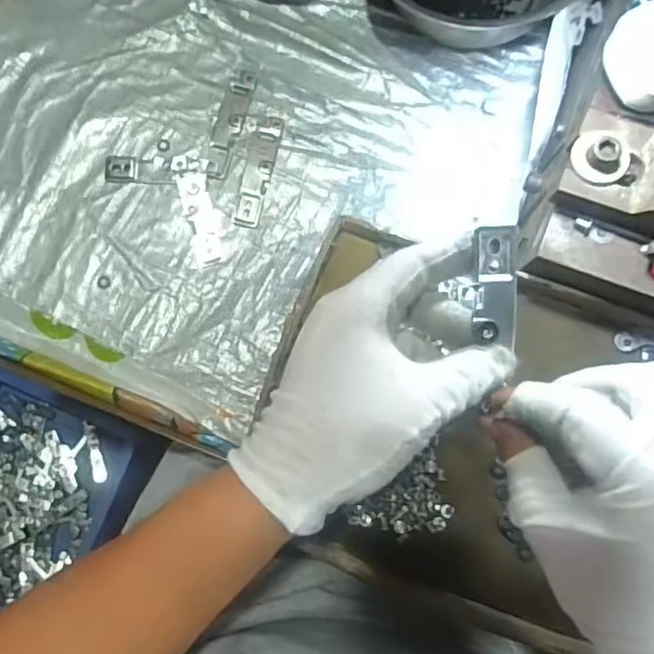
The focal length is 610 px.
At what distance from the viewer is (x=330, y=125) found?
1.548ft

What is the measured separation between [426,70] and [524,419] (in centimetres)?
32.5

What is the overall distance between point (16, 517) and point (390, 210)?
906 mm

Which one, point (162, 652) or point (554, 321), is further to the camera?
point (554, 321)

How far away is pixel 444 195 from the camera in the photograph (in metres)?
0.465

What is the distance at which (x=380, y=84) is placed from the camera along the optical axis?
0.474 m

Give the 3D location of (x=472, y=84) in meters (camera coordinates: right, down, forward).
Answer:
(0.111, -0.187, 0.482)

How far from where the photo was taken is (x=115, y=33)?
19.15 inches

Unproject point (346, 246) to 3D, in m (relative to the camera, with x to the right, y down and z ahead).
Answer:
(0.011, -0.050, 0.378)

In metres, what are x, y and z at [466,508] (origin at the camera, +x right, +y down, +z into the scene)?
(0.077, 0.102, 0.345)

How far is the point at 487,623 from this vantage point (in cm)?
33.9

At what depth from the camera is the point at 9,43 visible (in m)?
0.484

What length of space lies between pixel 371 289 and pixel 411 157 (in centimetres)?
23.3

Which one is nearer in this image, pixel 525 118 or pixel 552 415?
pixel 552 415

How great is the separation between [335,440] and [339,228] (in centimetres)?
17.5

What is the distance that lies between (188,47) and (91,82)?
8.3 cm

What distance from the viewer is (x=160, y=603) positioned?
0.280 metres

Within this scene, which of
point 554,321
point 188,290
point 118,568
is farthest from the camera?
point 188,290

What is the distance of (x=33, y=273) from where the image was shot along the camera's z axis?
447 millimetres

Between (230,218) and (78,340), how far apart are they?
0.144m

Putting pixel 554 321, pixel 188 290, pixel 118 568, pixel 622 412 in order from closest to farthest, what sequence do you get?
1. pixel 622 412
2. pixel 118 568
3. pixel 554 321
4. pixel 188 290

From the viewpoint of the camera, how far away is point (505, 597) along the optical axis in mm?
334

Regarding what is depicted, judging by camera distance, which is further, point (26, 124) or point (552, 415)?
point (26, 124)
